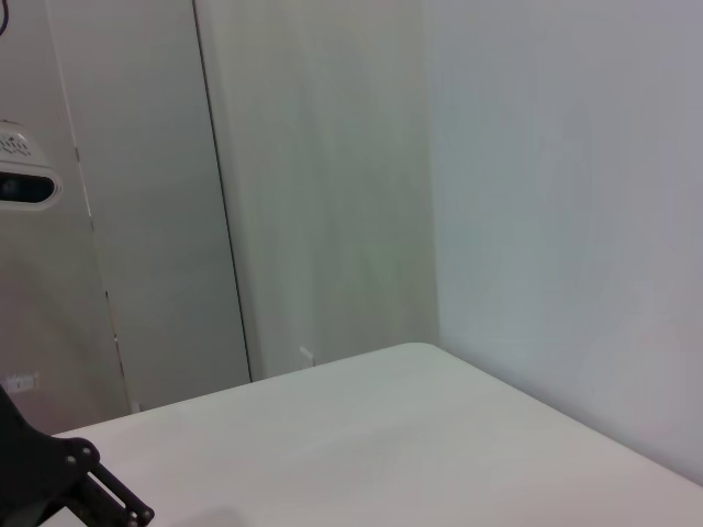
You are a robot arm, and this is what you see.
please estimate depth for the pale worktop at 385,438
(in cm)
59.3 cm
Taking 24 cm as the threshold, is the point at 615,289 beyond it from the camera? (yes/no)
yes
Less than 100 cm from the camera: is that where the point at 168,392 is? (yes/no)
no
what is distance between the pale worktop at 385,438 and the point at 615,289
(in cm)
23.4 cm
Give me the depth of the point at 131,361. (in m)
1.983 m
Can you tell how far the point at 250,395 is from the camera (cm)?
70.0 cm
